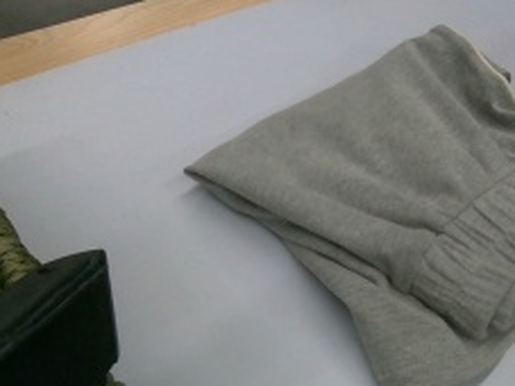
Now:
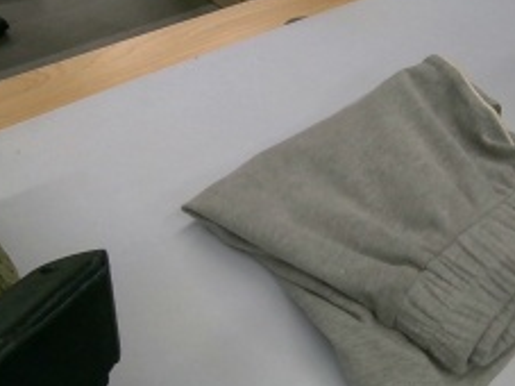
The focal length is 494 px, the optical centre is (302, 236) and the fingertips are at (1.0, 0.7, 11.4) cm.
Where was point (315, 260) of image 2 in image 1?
[329, 223]
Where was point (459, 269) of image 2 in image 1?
[476, 233]
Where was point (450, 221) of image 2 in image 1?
[465, 186]
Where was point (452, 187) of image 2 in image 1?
[465, 153]
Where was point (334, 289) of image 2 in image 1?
[349, 252]
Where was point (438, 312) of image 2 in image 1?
[458, 275]
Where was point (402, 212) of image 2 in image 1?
[415, 177]
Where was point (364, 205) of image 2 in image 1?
[374, 171]
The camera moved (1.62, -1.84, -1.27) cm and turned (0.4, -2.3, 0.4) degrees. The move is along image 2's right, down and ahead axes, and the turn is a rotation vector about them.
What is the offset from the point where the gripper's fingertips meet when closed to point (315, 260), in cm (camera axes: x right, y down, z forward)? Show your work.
In image 1: (329, 223)
Lens distortion: small
Corrected for the turn = (329, 223) rotated by (-0.4, 2.3, -0.4) degrees = (349, 226)
Parallax in x = 349 - 315 = 34 px
Pixels from centre = 349 - 302 = 47 px
Depth = (focal length * move right - pixels from centre * move ahead) / parallax = (494 * 1.62 - 47 * (-1.27)) / 34 = (800.28 - (-59.69)) / 34 = 859.97 / 34 = 25.3 cm
Right of the camera = (x - centre x) * depth / focal length = (315 - 302) * 25.3 / 494 = 0.7 cm
Down from the camera = (y - centre y) * depth / focal length = (260 - 236) * 25.3 / 494 = 1.2 cm
From the fingertips = (right, down, depth) - fingertips = (0.7, 1.2, 25.3) - (1.0, 0.7, 11.4) = (-0.3, 0.5, 13.9) cm
Between the fingers? no
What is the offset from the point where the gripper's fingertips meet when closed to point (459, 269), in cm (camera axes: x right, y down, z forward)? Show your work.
In image 1: (476, 233)
Lens distortion: small
Corrected for the turn = (476, 233) rotated by (-0.4, 2.3, -0.4) degrees = (499, 235)
Parallax in x = 499 - 459 = 40 px
Pixels from centre = 499 - 302 = 197 px
Depth = (focal length * move right - pixels from centre * move ahead) / parallax = (494 * 1.62 - 197 * (-1.27)) / 40 = (800.28 - (-250.19)) / 40 = 1050.47 / 40 = 26.3 cm
Right of the camera = (x - centre x) * depth / focal length = (459 - 302) * 26.3 / 494 = 8.4 cm
Down from the camera = (y - centre y) * depth / focal length = (269 - 236) * 26.3 / 494 = 1.8 cm
From the fingertips = (right, down, depth) - fingertips = (8.4, 1.8, 26.3) - (1.0, 0.7, 11.4) = (7.4, 1.1, 14.9) cm
Between the fingers? no
